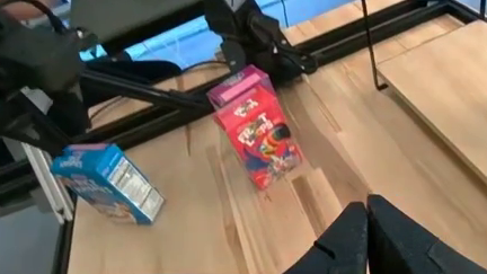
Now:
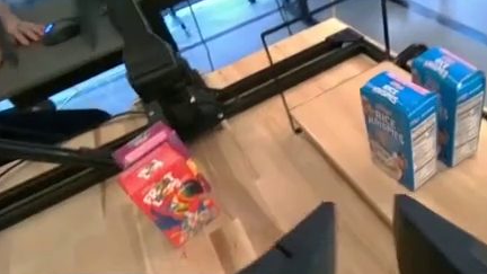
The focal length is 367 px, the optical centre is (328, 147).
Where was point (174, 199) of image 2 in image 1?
[264, 140]
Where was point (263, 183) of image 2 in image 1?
[345, 136]
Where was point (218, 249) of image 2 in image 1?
[301, 195]
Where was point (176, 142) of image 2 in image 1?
[268, 86]
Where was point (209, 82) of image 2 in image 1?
[287, 36]
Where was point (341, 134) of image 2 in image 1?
[431, 91]
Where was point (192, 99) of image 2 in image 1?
[274, 50]
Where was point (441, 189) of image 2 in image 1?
out of view
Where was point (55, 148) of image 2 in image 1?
[149, 88]
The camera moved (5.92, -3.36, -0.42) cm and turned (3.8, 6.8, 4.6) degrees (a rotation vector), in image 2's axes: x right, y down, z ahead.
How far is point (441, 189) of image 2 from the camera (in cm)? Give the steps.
Match in image 1: out of view, so can't triangulate
Depth: about 43.1 cm
